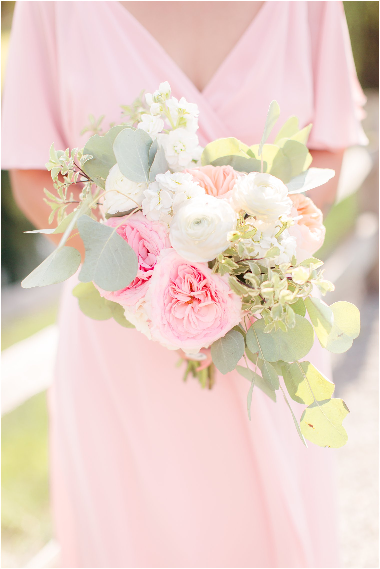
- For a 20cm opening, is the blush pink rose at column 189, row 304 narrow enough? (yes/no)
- Yes.
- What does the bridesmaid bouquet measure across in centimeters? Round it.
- About 37cm.
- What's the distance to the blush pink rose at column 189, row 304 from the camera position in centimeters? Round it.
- About 61cm.
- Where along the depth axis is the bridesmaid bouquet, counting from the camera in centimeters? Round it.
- About 58cm.
